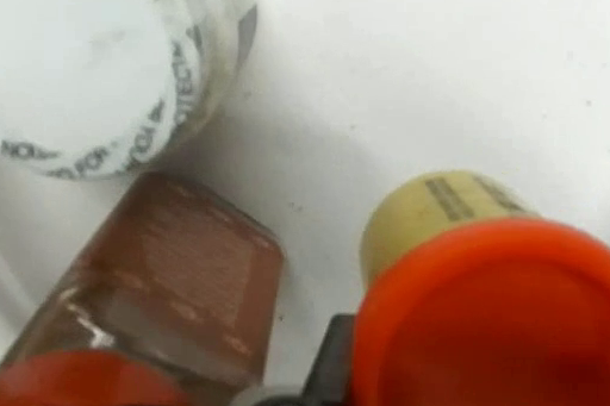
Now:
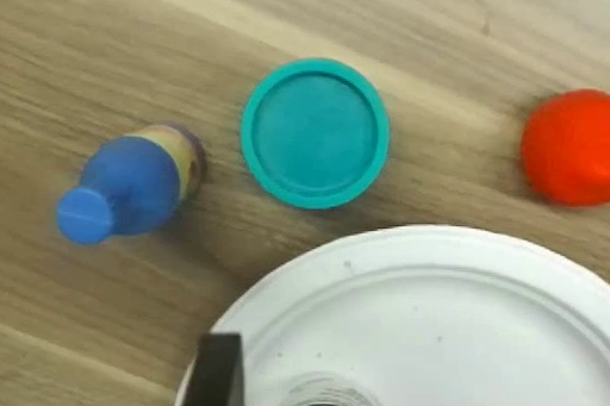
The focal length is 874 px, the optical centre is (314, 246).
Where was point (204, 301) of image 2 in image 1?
out of view
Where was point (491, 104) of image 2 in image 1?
out of view
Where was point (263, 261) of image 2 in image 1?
out of view
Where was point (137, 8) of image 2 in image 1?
out of view
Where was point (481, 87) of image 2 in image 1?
out of view
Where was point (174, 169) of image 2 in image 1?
out of view
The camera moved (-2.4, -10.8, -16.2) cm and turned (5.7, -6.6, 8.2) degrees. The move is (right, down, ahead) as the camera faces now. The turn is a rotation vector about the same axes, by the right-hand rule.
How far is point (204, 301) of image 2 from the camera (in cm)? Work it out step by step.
Same point in image 1: out of view, so can't triangulate
Estimated depth: about 36.9 cm
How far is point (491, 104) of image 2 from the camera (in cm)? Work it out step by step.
Same point in image 1: out of view, so can't triangulate
Estimated depth: about 34.4 cm
